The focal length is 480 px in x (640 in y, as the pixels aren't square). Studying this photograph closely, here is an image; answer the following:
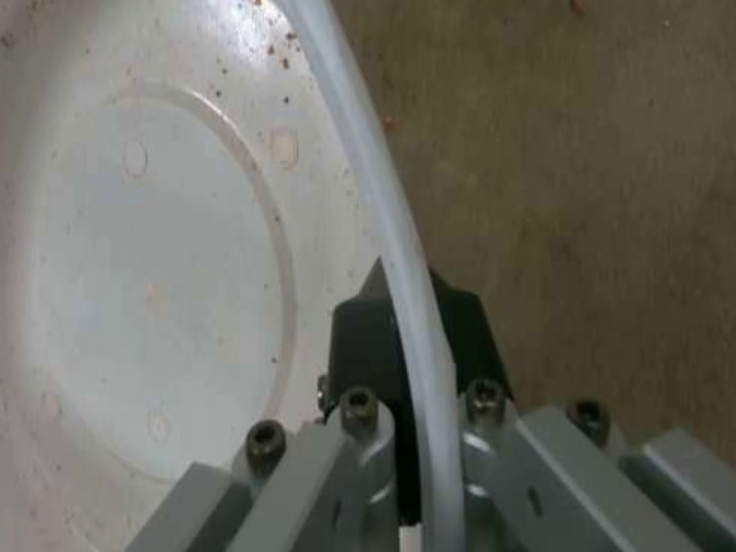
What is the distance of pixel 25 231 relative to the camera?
19.6 centimetres

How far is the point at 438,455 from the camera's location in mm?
96

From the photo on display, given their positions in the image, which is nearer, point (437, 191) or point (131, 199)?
point (131, 199)

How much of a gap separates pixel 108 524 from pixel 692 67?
0.69 metres

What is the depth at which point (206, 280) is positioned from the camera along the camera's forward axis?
18.8 cm

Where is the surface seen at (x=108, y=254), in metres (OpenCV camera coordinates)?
(-0.106, -0.006, 0.193)

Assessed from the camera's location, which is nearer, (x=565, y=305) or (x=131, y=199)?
(x=131, y=199)

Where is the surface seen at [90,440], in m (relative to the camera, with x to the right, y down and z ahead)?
(-0.120, 0.053, 0.208)

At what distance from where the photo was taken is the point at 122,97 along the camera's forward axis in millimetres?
182

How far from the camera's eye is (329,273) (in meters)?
0.18

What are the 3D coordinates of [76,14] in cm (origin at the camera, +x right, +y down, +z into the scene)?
(-10.9, -7.3, 17.4)

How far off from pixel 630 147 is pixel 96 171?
63.5cm

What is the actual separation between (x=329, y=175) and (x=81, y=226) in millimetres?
106

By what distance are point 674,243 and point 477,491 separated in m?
0.66

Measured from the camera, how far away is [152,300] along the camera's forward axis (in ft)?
0.63

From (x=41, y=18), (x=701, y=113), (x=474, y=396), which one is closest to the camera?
(x=474, y=396)

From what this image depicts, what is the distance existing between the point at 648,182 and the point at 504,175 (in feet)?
0.60

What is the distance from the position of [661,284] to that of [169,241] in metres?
0.66

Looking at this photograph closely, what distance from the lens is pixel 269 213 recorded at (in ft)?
0.59

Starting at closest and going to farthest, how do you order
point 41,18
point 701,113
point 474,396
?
point 474,396 < point 41,18 < point 701,113

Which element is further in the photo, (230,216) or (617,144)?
(617,144)

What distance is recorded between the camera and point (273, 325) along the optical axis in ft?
0.61

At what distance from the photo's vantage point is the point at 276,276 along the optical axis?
18.2cm
